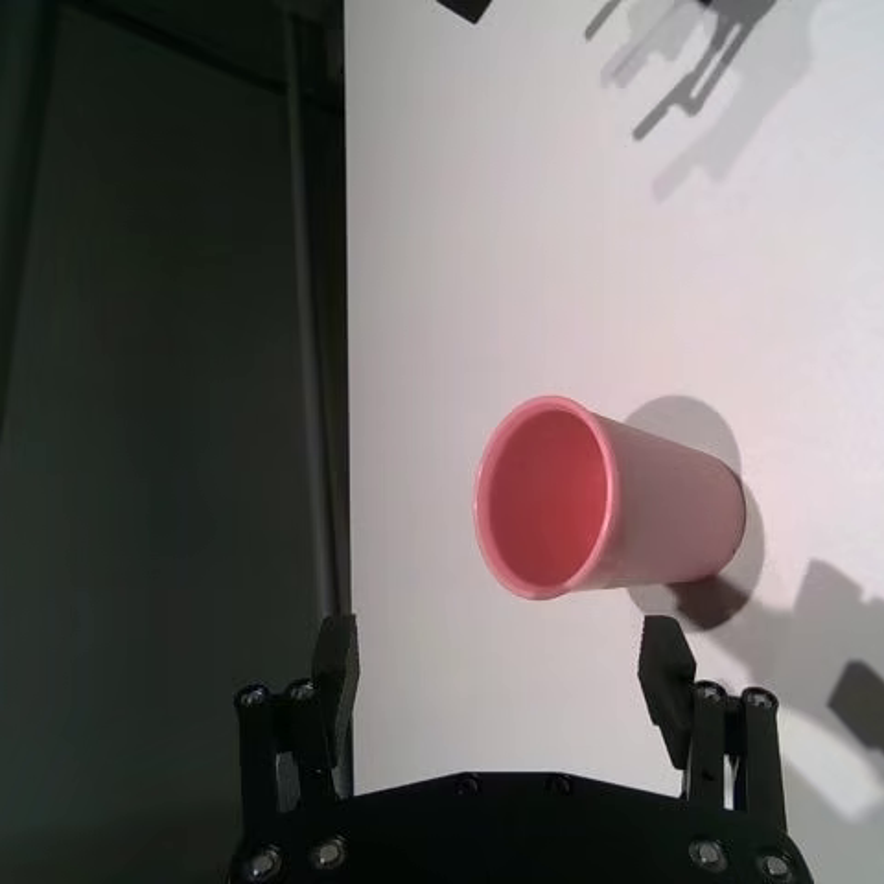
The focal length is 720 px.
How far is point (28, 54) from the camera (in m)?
0.834
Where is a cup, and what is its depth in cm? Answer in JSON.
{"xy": [560, 535], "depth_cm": 27.0}
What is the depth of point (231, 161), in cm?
123.3
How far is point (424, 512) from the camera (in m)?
0.441
